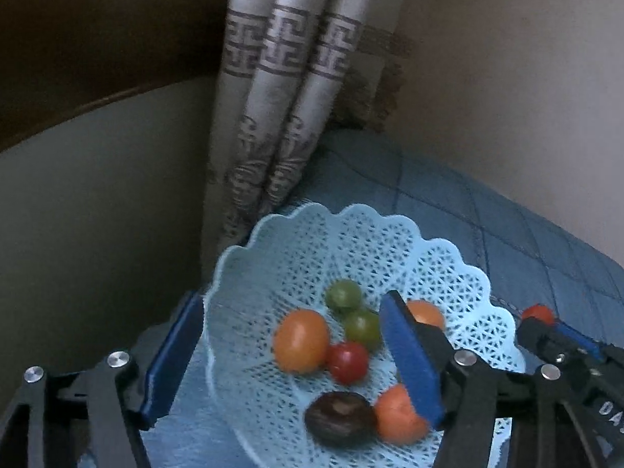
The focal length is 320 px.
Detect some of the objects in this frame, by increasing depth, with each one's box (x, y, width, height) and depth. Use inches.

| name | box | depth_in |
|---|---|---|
| orange fruit | [374, 384, 57, 61] | 5.6 |
| dark brown fruit | [304, 391, 73, 57] | 5.6 |
| orange fruit | [273, 309, 57, 64] | 6.8 |
| green fruit | [342, 308, 40, 45] | 7.8 |
| orange fruit | [406, 300, 39, 29] | 8.0 |
| green fruit | [324, 279, 38, 35] | 8.5 |

